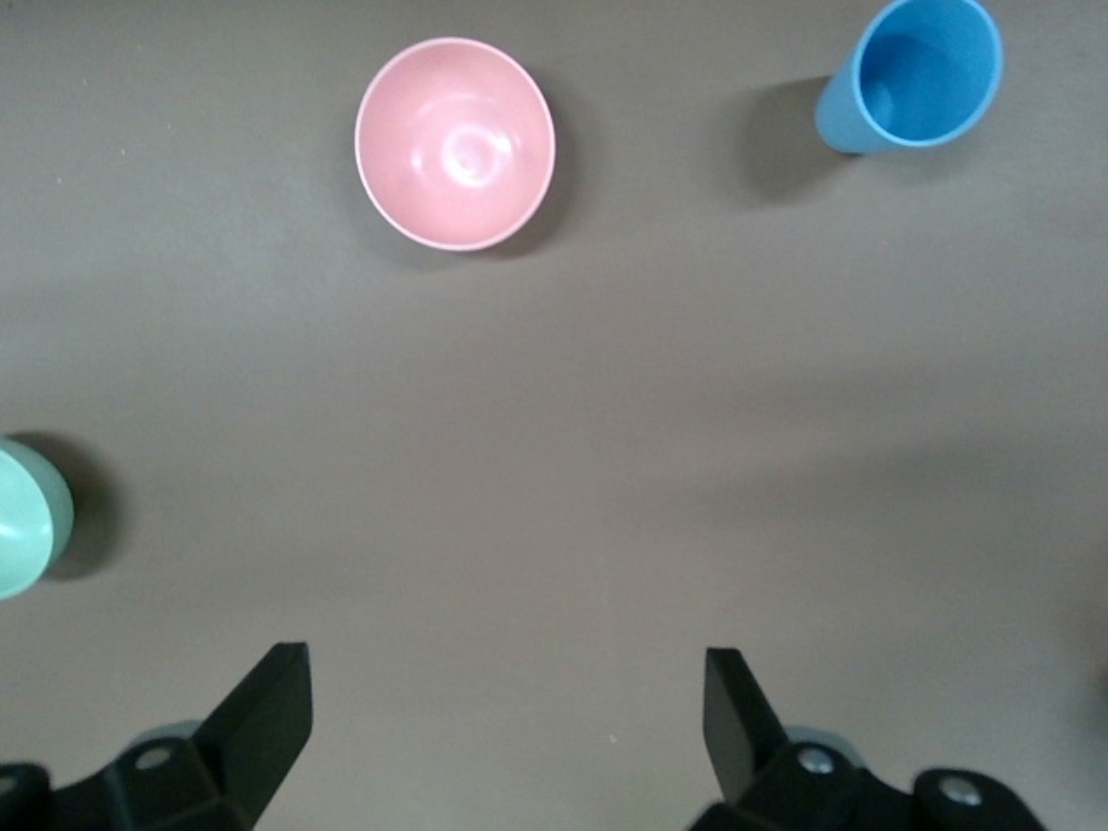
1. Is a small rightward camera yaw a good way to centre the blue cup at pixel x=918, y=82?
Yes
2. Is the blue cup less or more of a hazard to an arm working on the left side of the view than to one on the right?
Less
